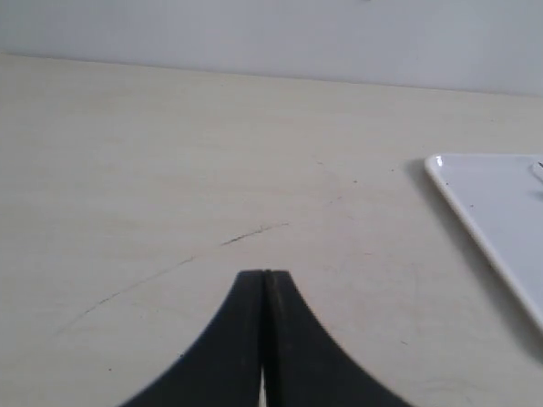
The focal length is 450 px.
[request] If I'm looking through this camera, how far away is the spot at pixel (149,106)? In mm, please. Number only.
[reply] 553
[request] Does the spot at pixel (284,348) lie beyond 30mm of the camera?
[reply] Yes
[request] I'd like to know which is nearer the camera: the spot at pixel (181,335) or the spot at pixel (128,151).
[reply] spot at pixel (181,335)
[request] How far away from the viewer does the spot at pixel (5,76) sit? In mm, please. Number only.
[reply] 577
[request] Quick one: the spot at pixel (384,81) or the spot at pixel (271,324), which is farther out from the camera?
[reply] spot at pixel (384,81)
